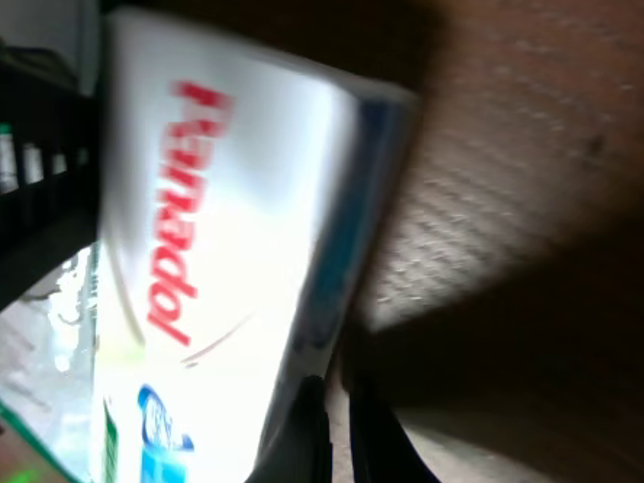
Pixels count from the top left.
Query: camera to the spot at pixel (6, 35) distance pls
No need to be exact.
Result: Its depth is about 11 cm.
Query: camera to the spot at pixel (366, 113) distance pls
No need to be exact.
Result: Its depth is about 7 cm.
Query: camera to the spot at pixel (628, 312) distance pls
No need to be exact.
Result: Its depth is about 7 cm.
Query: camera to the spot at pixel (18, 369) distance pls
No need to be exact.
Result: Its depth is about 16 cm.
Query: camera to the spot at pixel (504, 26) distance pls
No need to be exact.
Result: Its depth is about 7 cm.
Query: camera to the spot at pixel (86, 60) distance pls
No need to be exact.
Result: Its depth is about 11 cm.
